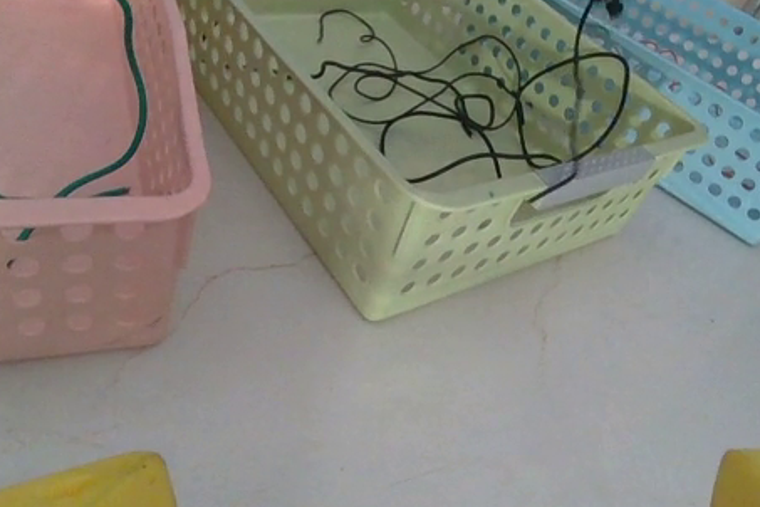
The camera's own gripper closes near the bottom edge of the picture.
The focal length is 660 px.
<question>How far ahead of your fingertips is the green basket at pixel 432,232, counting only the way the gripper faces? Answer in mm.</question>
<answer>It's 163 mm.</answer>
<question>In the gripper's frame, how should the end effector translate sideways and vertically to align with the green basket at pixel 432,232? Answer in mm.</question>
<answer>Move the gripper 3 mm to the left and 37 mm down.</answer>
